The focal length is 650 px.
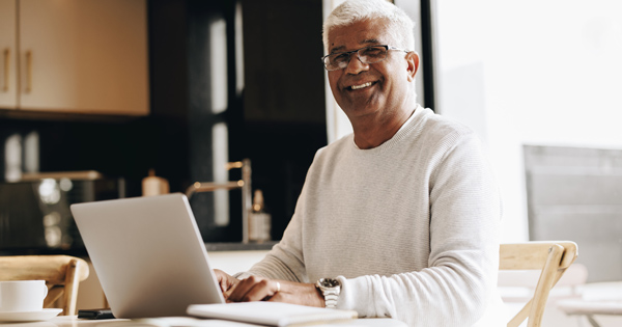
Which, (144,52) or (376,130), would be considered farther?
(144,52)

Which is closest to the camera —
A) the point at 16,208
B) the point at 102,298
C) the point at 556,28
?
the point at 556,28

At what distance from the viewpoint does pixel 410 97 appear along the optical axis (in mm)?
1553

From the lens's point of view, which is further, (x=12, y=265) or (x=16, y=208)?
(x=16, y=208)

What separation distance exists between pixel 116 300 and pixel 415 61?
2.92 feet

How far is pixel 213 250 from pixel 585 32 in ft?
4.82

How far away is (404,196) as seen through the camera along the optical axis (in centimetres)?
137

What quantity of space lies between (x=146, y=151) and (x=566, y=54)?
2.75 metres

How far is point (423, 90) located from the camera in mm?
2717

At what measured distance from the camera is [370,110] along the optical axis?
4.95 feet

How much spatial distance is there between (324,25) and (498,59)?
102 cm

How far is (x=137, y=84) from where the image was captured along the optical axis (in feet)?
13.2

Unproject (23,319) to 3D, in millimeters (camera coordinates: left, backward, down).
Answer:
(480, -1085, 259)

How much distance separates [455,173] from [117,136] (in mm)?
3330

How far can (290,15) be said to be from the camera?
3371 mm

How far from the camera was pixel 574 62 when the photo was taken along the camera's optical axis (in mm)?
2146

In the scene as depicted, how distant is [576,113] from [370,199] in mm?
1020

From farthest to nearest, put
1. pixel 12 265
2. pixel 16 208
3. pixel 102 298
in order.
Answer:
pixel 16 208 > pixel 102 298 > pixel 12 265

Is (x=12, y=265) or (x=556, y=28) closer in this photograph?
(x=12, y=265)

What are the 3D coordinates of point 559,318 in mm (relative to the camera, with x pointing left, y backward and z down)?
(-811, -2123, 504)

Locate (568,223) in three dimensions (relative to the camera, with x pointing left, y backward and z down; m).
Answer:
(-0.88, -2.21, 0.20)

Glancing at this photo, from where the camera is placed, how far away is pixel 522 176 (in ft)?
7.64

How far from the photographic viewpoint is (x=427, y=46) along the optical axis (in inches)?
107
